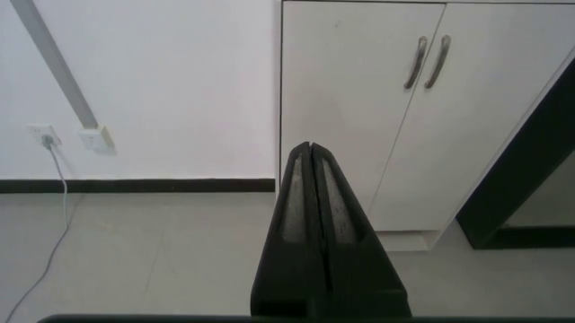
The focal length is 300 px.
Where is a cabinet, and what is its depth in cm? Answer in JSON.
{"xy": [377, 107], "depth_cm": 62.5}
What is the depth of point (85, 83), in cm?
89.5
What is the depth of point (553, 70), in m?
0.579
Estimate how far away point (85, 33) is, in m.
0.794
